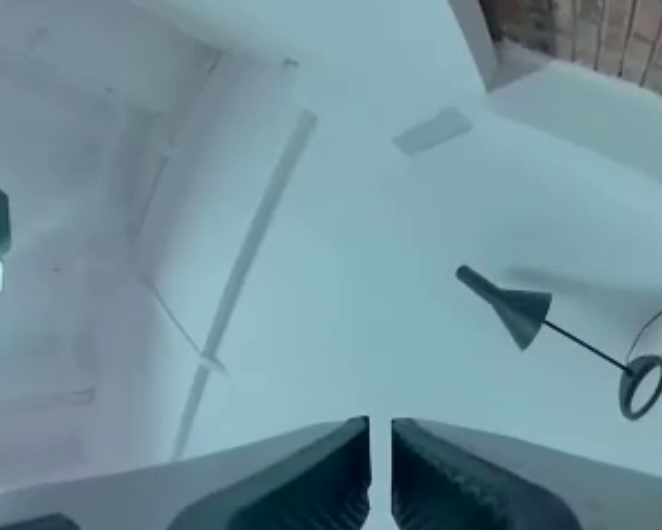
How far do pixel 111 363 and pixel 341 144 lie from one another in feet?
7.387

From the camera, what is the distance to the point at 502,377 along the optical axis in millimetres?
776

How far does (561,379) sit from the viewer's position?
2.244 ft

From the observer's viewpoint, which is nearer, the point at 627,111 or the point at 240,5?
the point at 627,111

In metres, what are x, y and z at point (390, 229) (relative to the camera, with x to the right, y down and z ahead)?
(0.182, -0.109, 1.002)

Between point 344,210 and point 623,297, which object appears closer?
point 623,297

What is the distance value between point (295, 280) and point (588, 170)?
0.992m

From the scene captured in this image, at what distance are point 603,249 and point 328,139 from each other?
95.8 cm

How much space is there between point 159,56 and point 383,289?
5.229 ft

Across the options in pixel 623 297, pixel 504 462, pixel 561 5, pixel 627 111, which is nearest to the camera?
pixel 504 462

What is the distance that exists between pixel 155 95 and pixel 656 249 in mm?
2144

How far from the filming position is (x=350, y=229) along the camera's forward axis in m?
1.090

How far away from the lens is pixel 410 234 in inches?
37.84

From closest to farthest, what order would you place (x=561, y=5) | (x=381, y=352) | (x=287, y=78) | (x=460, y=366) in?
(x=561, y=5), (x=460, y=366), (x=381, y=352), (x=287, y=78)

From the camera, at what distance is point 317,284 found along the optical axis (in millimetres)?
1159

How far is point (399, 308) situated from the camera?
0.968m

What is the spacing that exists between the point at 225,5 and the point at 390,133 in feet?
2.340

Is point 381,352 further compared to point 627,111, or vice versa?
point 381,352

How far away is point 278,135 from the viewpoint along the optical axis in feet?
4.094

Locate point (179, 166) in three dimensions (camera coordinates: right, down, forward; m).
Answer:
(-0.823, -0.521, 1.687)

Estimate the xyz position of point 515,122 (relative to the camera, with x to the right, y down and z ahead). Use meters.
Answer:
(0.428, -0.339, 0.661)

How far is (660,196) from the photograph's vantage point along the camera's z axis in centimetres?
49.7

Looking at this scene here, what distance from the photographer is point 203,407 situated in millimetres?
1562
